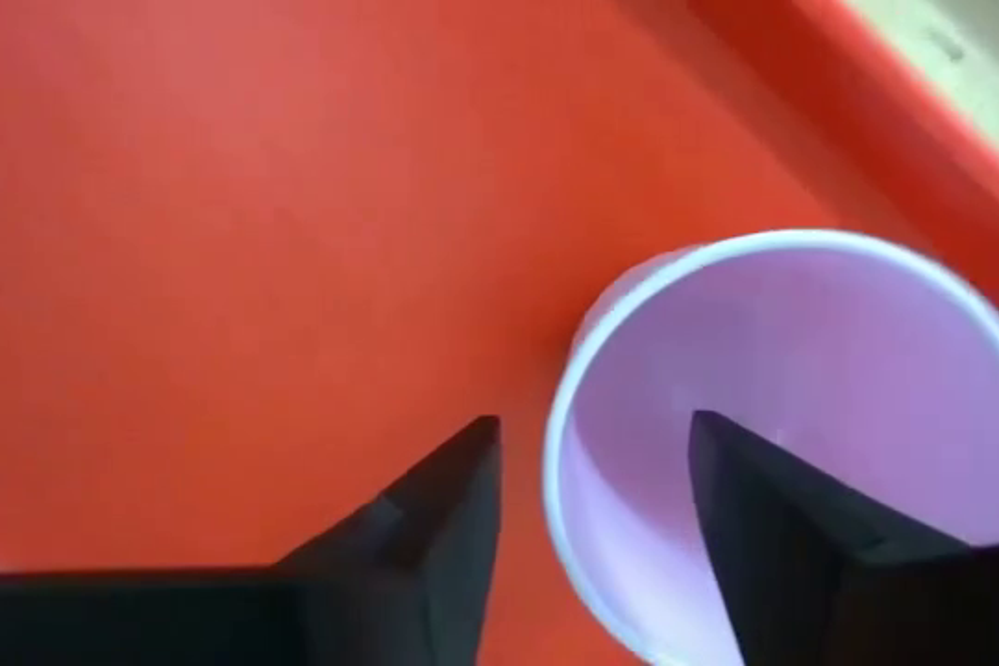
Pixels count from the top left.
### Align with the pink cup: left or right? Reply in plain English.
Easy: right.

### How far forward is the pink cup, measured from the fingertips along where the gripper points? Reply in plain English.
The pink cup is 15 mm ahead.

